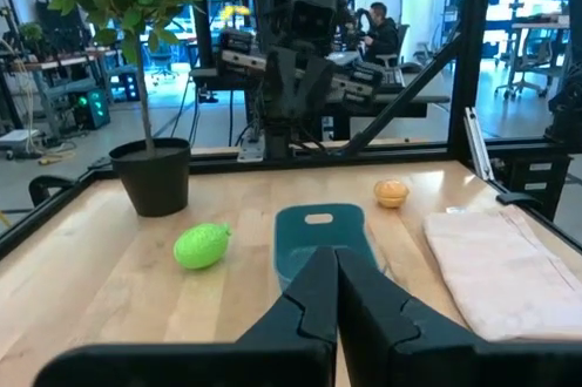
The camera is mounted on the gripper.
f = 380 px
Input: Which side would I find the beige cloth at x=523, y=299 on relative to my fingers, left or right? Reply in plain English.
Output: I'm going with right.
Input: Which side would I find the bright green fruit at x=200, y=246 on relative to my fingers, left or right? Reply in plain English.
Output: I'm going with left.
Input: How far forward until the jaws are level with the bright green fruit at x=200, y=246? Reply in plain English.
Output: Around 30.0 cm forward.
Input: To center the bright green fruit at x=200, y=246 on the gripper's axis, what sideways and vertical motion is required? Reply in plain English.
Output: It's 13.1 cm left and 14.4 cm down.
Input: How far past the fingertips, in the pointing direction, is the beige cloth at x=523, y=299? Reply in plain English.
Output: Looks like 21.0 cm.
